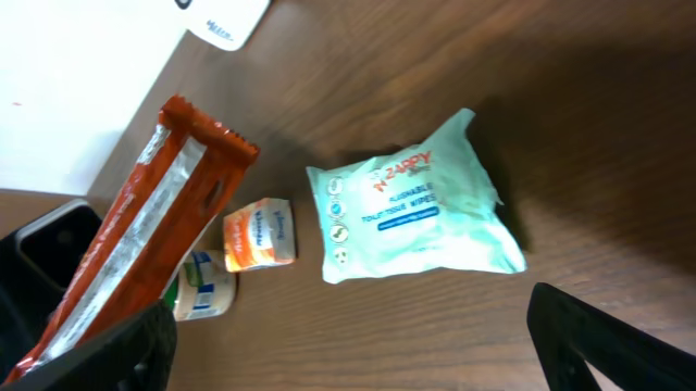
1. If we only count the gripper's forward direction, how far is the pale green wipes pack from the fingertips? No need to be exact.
Around 4 inches forward.
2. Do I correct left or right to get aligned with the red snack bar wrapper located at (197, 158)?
My answer: left.
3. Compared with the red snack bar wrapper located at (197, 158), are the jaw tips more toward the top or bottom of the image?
The jaw tips are closer to the bottom edge than the red snack bar wrapper located at (197, 158).
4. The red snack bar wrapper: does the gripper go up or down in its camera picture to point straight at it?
Up, in the camera frame.
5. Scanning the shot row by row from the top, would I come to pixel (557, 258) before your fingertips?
Yes.
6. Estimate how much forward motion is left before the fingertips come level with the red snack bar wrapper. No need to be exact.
About 3 inches along the axis.
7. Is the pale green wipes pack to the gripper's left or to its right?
Easy: right.
